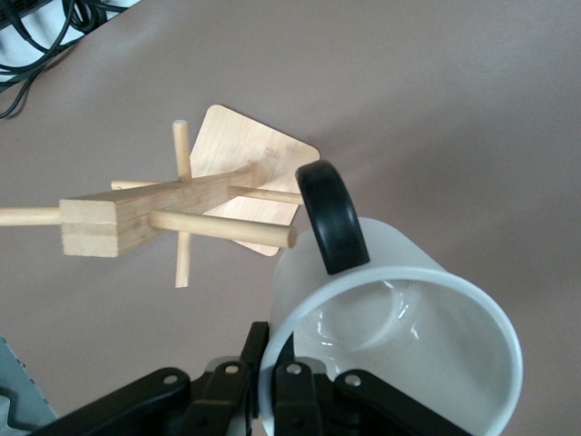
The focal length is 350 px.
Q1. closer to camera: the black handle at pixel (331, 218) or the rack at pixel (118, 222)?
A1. The black handle.

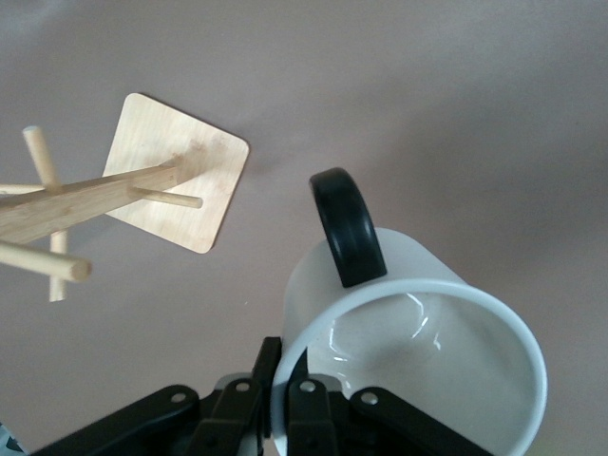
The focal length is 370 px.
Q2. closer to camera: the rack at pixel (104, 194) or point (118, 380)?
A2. The rack at pixel (104, 194).

